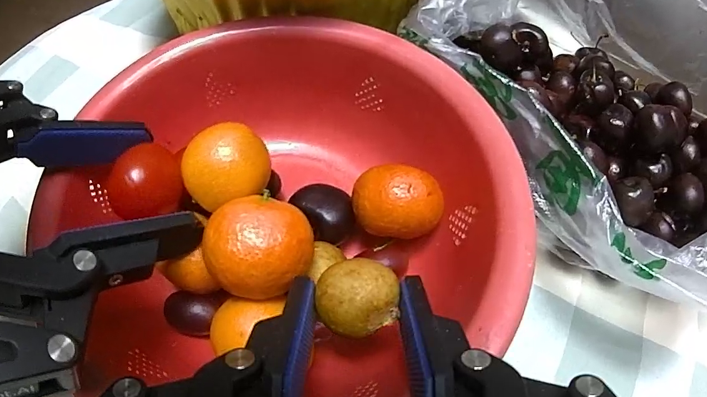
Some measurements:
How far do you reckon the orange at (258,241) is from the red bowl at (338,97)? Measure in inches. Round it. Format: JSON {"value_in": 4}
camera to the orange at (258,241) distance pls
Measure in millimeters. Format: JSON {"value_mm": 116}
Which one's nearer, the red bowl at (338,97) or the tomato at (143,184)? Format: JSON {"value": "tomato"}
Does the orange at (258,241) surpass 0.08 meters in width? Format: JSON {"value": false}
